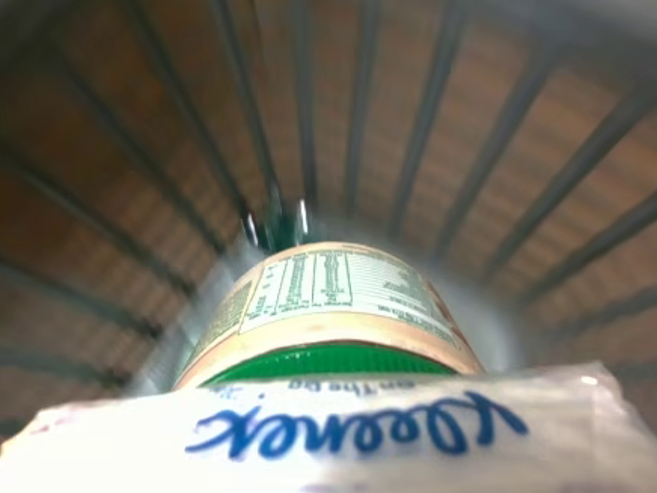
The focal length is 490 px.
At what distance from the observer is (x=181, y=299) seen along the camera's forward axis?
35.0 cm

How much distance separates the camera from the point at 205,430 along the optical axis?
64 millimetres

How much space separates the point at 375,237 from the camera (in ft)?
1.244

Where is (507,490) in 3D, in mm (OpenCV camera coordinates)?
(20, 27, 53)

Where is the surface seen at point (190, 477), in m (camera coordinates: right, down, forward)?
(-0.016, 0.028, 0.059)

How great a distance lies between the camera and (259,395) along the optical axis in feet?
0.223

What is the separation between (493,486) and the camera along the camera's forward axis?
0.054 metres

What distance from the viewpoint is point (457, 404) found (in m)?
0.064

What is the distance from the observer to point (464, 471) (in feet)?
0.183

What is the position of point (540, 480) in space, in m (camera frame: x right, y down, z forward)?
(0.024, 0.026, 0.054)

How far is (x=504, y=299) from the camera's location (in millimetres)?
329

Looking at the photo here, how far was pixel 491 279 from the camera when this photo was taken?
32.9 cm
